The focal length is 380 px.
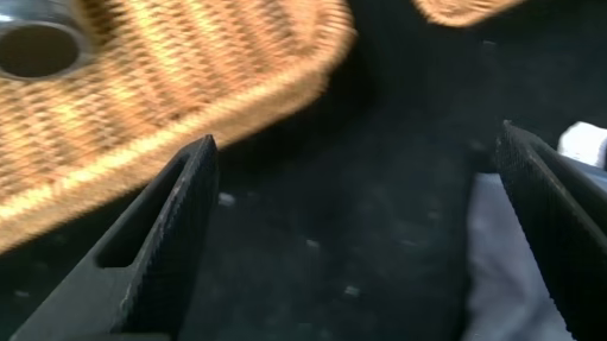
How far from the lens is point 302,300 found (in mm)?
219

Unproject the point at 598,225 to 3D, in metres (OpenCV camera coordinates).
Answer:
(0.064, 0.012, 0.079)

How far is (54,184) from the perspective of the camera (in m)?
0.154

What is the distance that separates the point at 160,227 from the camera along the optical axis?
85 mm

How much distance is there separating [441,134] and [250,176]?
0.118m

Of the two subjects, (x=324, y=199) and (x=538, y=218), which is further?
(x=324, y=199)

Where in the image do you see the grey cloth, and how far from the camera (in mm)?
(511,288), 227 mm

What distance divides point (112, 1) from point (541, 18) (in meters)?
0.267

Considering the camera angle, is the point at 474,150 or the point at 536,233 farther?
the point at 474,150

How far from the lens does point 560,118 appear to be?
0.236m

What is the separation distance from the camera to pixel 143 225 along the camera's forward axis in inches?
3.44

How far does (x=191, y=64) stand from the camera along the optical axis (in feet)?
0.725

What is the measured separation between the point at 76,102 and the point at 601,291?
0.240m

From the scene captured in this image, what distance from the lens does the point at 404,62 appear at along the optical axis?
23.2cm

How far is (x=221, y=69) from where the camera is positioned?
8.73 inches

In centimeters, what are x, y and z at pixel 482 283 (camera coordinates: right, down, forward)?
(10.8, 6.8, 22.6)

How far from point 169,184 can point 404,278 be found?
16.6 centimetres

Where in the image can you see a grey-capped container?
[24, 31]

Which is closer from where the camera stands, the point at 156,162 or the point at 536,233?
the point at 536,233
